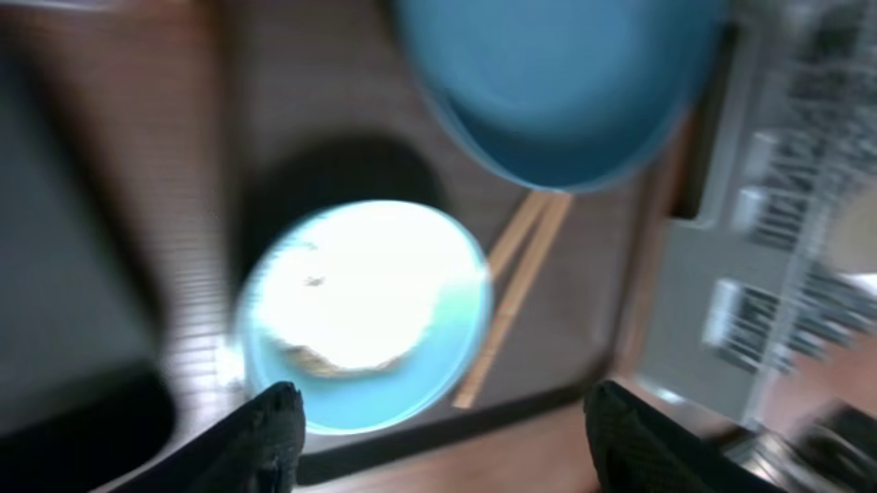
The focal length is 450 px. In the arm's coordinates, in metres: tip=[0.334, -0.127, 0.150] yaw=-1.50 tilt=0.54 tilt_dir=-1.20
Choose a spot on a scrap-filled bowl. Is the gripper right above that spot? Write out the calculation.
Scrap-filled bowl: pixel (366, 293)
Where the gripper would land: (293, 239)
Error right in the image ≈ 0.037 m
Error up in the image ≈ -0.036 m
Image right, in the arm's axes = (cos(yaw), sin(yaw)) = (cos(-1.50), sin(-1.50)) = (0.071, -0.997)
Image up, in the arm's axes = (-sin(yaw), cos(yaw)) = (0.997, 0.071)
Move = error right * image right + error up * image up = 0.037 * (0.071, -0.997) + (-0.036) * (0.997, 0.071) = (-0.033, -0.039) m
Goal = tip + move = (0.334, -0.127) + (-0.033, -0.039) = (0.301, -0.166) m
Length of the move = sqrt((-0.033)^2 + (-0.039)^2) = 0.051 m
Lined up (within 0.02 m)? 0.051 >= 0.02, so no
